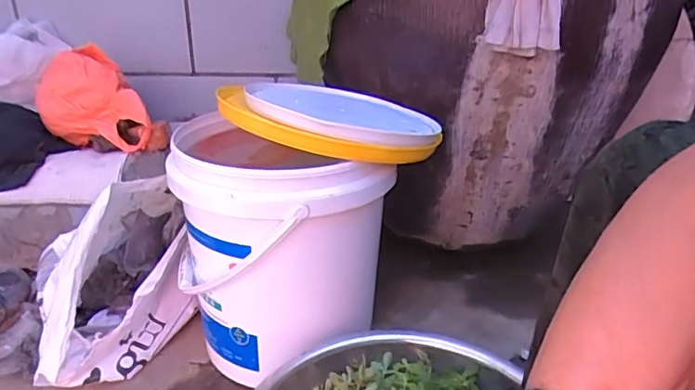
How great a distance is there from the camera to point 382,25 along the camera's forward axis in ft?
2.57

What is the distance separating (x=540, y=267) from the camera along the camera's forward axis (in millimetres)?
1070

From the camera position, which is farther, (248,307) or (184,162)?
(248,307)

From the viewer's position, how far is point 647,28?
0.78 meters

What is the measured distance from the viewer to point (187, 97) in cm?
138.8

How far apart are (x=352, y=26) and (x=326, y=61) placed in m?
0.11

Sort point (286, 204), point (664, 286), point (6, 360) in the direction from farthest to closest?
1. point (6, 360)
2. point (286, 204)
3. point (664, 286)

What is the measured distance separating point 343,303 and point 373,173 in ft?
0.64

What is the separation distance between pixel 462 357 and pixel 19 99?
3.886 feet

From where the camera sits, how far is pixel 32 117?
1.14m

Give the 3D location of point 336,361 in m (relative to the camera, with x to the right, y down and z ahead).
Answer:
(-0.013, 0.210, 0.675)

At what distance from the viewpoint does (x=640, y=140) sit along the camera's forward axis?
0.39 meters

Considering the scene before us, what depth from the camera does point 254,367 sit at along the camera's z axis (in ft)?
2.38

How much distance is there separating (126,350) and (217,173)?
33.7 centimetres

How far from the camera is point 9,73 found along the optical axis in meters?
1.24

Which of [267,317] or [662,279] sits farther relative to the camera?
[267,317]

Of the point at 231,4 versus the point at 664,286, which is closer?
the point at 664,286

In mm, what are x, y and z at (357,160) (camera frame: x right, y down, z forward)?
(11, -40, 617)

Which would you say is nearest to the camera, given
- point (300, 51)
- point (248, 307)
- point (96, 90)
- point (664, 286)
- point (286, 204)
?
point (664, 286)

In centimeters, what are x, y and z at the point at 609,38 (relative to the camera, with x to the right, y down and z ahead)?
(37.1, -22.2, 76.1)

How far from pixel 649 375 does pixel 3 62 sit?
4.634 feet

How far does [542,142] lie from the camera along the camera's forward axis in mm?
842

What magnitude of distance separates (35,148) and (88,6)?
0.47 metres
